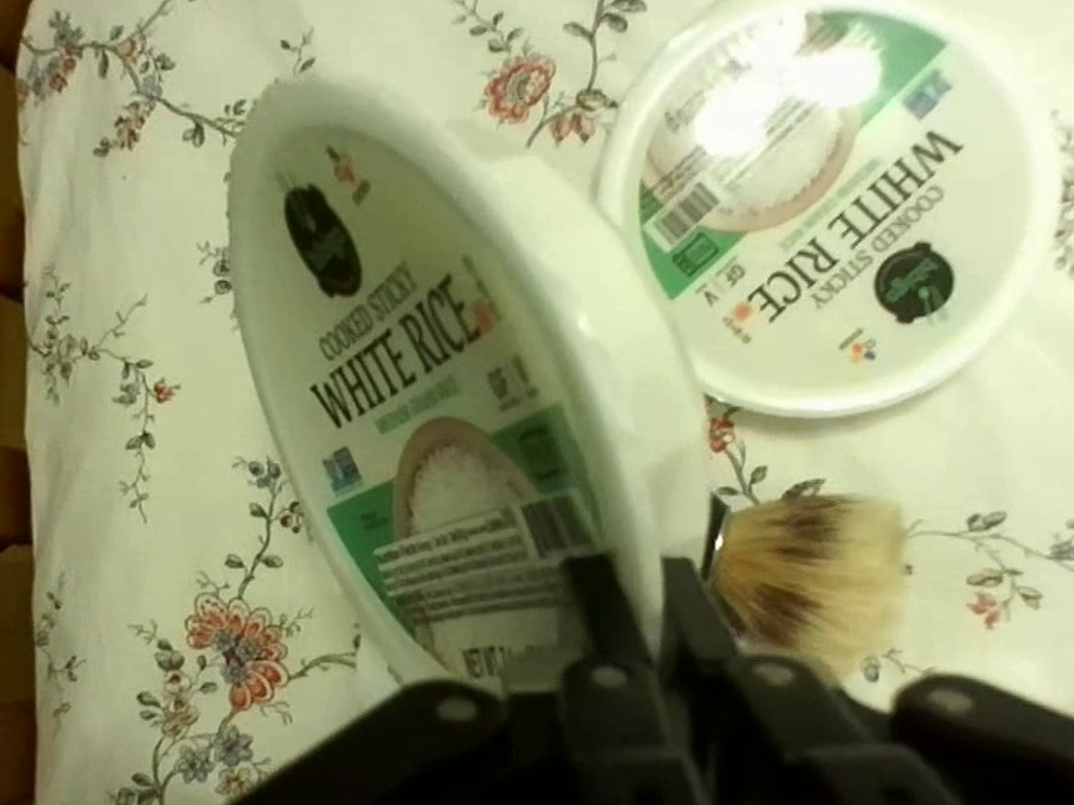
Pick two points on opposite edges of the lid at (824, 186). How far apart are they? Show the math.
True span ≈ 13.5 cm
Edge pixels: (697, 21), (962, 364)
Span in the image = sqrt((962 - 697)^2 + (364 - 21)^2) = 433 px
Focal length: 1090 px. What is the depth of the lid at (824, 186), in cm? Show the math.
Distance from the camera = focal length * true span / span in the image = 1090 * 13.5 / 433 = 34.0 cm
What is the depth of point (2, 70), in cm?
40.0
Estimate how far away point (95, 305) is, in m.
0.39
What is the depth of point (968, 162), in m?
0.32
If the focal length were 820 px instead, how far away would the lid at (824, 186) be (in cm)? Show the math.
Distance from the camera = focal length * true span / span in the image = 820 * 13.5 / 433 = 25.6 cm
